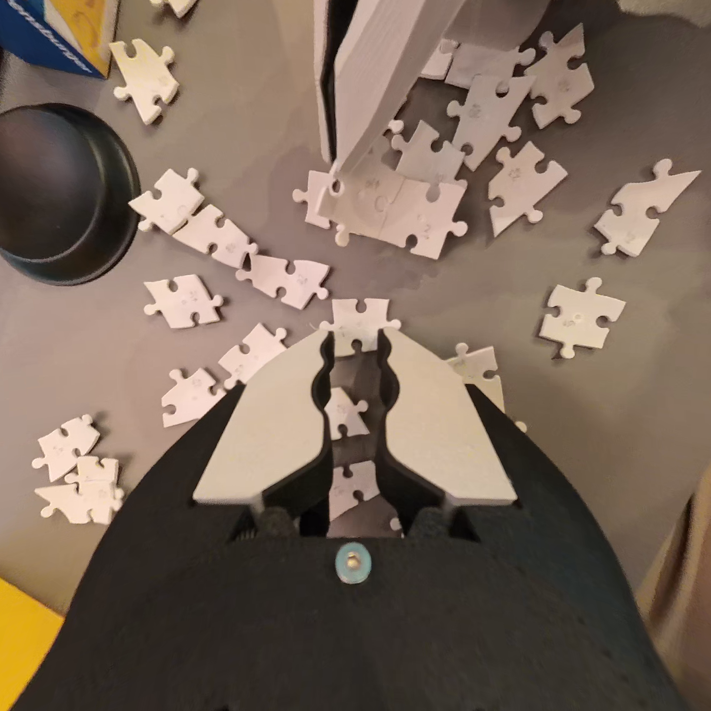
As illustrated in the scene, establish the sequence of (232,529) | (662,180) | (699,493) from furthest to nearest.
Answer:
(699,493) > (662,180) > (232,529)

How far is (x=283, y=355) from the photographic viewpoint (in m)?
0.107

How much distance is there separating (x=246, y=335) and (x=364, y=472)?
0.310 feet

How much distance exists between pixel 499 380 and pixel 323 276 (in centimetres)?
9.9

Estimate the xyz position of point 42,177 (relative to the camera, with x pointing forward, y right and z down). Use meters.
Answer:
(0.145, -0.153, -0.087)

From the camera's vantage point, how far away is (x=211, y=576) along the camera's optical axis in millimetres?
47

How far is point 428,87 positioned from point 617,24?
3.24 inches

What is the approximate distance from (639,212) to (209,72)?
213 millimetres

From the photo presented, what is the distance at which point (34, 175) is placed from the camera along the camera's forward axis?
0.146m

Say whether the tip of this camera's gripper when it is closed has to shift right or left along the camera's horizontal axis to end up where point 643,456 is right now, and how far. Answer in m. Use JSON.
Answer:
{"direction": "right", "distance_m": 0.138}

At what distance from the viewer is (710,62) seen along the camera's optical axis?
12.8 cm

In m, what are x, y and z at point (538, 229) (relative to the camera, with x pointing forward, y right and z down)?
(0.139, 0.085, -0.059)

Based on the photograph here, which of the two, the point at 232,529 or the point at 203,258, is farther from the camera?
the point at 203,258

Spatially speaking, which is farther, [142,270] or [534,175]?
[142,270]

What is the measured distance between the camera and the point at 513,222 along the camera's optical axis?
0.140 m

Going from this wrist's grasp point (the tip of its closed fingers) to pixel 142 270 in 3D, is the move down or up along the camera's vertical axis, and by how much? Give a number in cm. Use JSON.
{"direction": "up", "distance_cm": 3.5}

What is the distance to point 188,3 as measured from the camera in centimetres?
14.2

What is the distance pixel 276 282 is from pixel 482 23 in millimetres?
115

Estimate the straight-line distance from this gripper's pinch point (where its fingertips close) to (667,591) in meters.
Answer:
0.222

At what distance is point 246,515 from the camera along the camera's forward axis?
61 millimetres

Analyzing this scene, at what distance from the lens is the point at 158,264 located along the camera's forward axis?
15.7cm

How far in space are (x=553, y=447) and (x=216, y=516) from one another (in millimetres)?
153

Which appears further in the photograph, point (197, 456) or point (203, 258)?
point (203, 258)

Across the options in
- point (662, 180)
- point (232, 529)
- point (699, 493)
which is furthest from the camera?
point (699, 493)

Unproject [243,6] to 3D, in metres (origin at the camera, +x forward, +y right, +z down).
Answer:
(0.143, -0.054, -0.167)

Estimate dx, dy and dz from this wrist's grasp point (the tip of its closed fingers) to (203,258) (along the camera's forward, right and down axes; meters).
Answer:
(0.012, -0.079, -0.040)

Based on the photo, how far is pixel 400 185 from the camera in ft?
0.386
